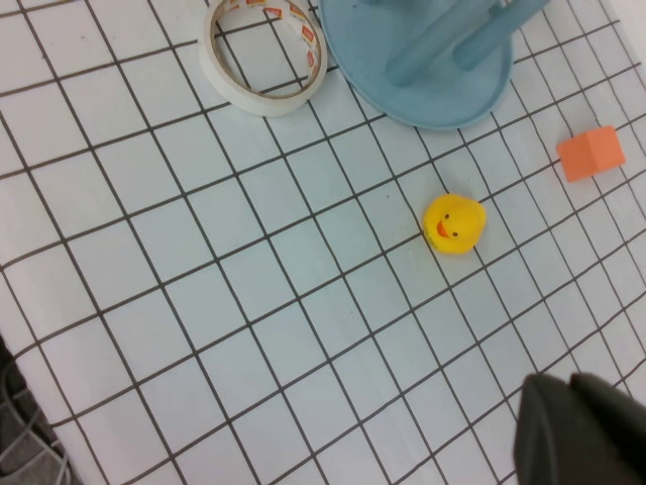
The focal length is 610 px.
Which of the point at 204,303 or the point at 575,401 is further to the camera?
the point at 204,303

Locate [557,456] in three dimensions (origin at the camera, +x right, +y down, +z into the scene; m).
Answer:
(0.034, 0.029, 0.085)

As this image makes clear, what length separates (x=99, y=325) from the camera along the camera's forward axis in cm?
36.8

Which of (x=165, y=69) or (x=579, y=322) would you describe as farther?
(x=579, y=322)

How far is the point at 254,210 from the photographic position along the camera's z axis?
42.3 cm

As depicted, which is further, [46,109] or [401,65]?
[401,65]

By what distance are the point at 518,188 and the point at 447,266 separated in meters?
0.108

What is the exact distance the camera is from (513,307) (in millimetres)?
504

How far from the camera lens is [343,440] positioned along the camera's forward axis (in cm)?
41.9

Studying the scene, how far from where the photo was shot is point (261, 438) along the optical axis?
396 millimetres

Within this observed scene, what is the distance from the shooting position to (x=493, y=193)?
518 millimetres

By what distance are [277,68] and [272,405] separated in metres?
0.243

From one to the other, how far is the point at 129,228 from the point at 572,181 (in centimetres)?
39.4

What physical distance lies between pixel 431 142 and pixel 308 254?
5.91 inches

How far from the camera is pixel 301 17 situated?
458mm

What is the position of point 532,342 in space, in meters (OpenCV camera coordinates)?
(0.180, 0.077, 0.505)

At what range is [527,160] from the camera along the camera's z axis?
542 millimetres

